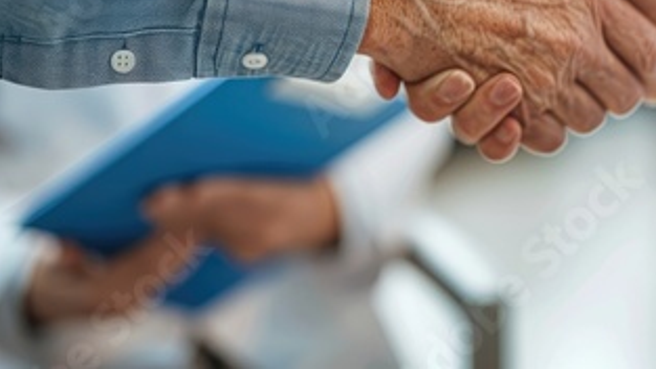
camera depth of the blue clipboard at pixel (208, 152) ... 138.3 centimetres
